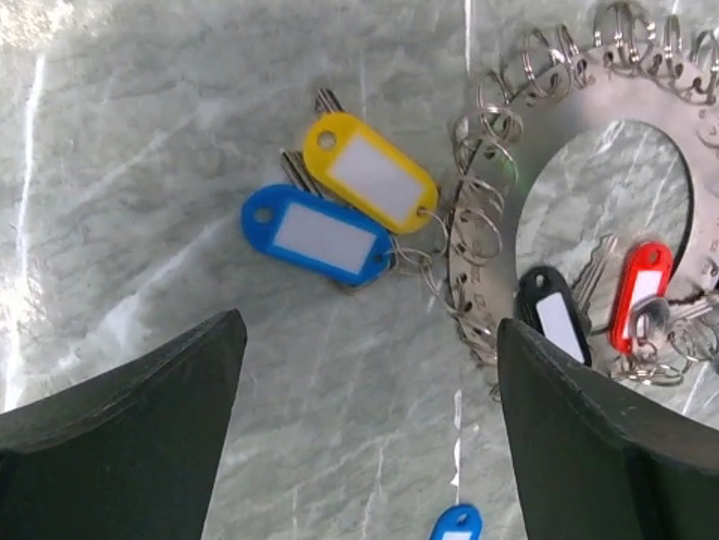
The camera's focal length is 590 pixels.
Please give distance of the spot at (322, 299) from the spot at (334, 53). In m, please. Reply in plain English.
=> From the spot at (322, 299) to the spot at (334, 53) it is 0.077 meters.
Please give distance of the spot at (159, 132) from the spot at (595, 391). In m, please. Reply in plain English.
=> From the spot at (159, 132) to the spot at (595, 391) it is 0.129 meters.
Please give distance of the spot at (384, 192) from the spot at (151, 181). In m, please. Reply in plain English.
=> From the spot at (384, 192) to the spot at (151, 181) it is 0.069 meters.
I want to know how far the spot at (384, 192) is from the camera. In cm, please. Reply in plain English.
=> From the viewpoint of this photo, the spot at (384, 192) is 18.6 centimeters away.
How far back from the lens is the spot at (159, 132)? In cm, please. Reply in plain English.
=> The spot at (159, 132) appears at a camera distance of 16.2 centimeters.
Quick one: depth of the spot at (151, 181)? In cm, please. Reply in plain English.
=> Relative to the camera, the spot at (151, 181) sits at a depth of 16.5 centimeters.
